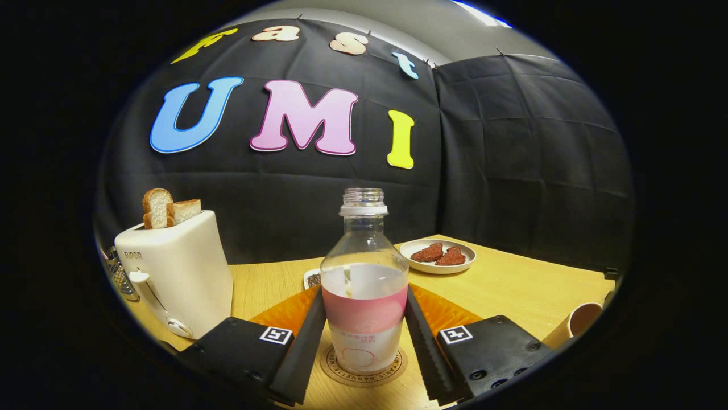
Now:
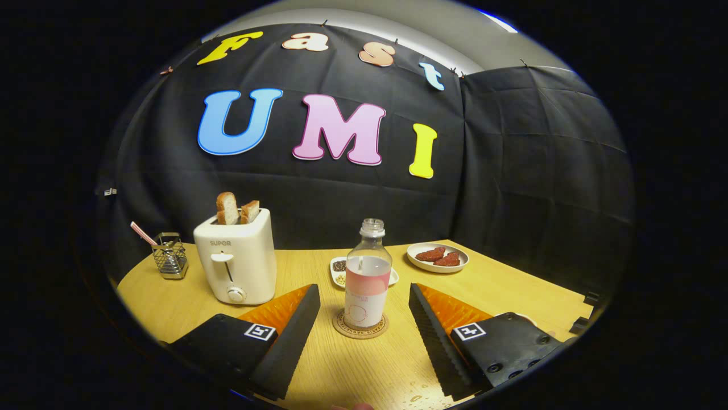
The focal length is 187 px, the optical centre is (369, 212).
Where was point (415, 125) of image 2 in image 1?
[390, 112]
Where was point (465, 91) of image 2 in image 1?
[439, 81]
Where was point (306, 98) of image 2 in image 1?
[268, 84]
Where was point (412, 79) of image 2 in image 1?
[385, 67]
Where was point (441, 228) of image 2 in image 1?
[427, 223]
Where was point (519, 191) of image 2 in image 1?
[506, 176]
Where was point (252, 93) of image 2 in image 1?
[211, 83]
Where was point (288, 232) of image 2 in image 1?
[251, 242]
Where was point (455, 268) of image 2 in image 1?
[462, 266]
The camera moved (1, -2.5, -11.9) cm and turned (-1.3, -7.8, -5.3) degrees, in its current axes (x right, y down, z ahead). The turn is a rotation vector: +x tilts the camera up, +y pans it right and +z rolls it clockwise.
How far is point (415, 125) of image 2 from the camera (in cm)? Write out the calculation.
Same point in image 1: (390, 112)
Lens distortion: too large to triangulate
Depth ~ 81.3 cm
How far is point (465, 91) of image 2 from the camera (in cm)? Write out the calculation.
Same point in image 1: (439, 81)
Lens distortion: too large to triangulate
Depth ~ 101.1 cm
